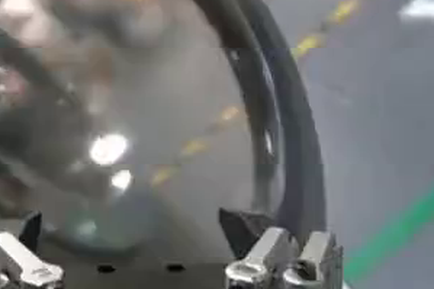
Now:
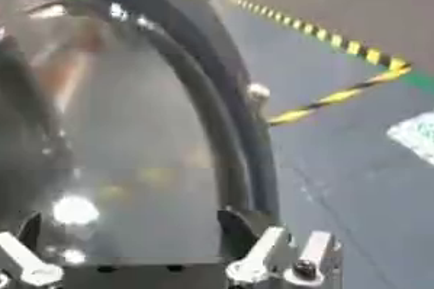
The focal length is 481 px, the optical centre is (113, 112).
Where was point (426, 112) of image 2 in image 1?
out of view
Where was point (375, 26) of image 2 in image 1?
out of view
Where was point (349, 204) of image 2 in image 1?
[385, 87]
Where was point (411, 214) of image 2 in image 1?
out of view
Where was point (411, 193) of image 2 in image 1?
out of view
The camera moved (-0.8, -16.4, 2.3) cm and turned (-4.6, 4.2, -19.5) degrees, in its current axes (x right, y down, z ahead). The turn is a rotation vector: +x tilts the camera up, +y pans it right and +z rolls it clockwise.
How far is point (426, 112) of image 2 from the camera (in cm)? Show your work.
Same point in image 1: out of view, so can't triangulate
Depth ≈ 134.1 cm
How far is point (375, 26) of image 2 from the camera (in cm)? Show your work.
Same point in image 1: out of view, so can't triangulate
Depth ≈ 217.5 cm
